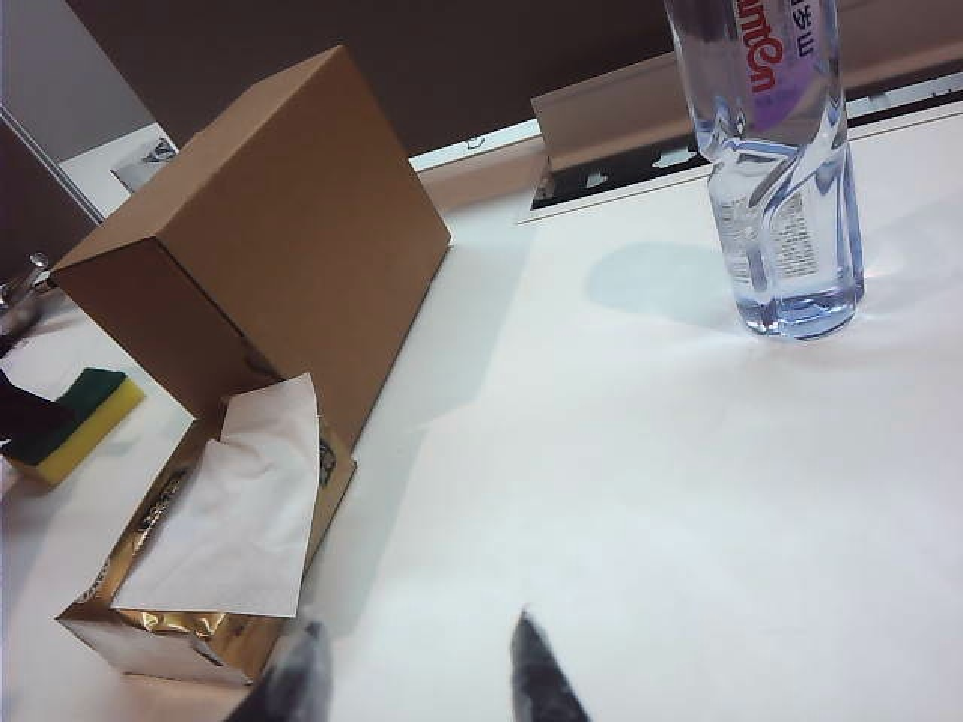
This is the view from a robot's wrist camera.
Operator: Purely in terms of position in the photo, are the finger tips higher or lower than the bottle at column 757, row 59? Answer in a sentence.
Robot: The finger tips are lower in the photo.
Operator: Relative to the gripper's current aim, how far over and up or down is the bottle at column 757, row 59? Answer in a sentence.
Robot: You point straight at the bottle at column 757, row 59 after moving 106 mm right and 42 mm up.
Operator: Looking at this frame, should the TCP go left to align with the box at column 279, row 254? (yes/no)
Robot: Yes
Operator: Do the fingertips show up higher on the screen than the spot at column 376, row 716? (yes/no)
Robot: Yes.
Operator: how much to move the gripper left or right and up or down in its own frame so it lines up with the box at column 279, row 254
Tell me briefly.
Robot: You'd move 119 mm left and 74 mm down.
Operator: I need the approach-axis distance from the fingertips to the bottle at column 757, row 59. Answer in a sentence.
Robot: Moving straight along its axis, the tool tip reaches the level of the bottle at column 757, row 59 after 223 mm.
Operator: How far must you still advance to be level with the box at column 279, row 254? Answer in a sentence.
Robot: Measured along the approach axis, the fingertips are short of the box at column 279, row 254 by 304 mm.
